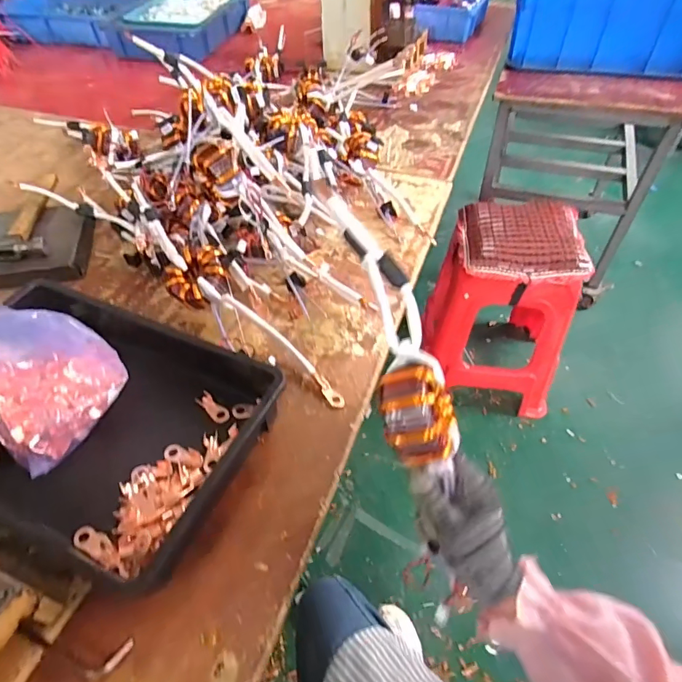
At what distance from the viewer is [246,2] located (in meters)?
1.393

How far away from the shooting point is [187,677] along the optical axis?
1.125 feet

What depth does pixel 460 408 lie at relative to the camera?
1287mm

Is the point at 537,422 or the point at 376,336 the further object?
the point at 537,422

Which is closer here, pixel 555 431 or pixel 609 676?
pixel 609 676

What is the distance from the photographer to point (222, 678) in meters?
0.342

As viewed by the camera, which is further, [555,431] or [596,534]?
[555,431]

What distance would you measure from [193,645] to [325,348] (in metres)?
0.344

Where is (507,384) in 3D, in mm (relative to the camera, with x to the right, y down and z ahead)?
(451, 121, 1218)

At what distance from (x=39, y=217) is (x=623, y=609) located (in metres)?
0.875

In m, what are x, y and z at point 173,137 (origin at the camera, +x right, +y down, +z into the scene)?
(-0.283, -0.339, 0.780)

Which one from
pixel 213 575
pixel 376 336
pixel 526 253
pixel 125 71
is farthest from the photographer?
pixel 125 71

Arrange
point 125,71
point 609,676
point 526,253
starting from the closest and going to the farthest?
point 609,676 → point 526,253 → point 125,71

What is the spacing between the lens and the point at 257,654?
1.157ft

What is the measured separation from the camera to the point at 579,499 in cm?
108.5

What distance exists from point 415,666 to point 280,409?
35.5 centimetres

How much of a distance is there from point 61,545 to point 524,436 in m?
1.122

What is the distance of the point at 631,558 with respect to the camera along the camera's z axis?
101.6cm

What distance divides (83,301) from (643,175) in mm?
1437

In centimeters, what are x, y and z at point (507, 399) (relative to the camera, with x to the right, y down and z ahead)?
(49.9, 18.0, 134.4)

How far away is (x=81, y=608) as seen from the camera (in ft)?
1.224

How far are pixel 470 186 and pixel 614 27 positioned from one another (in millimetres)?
575

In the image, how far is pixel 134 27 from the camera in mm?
1209
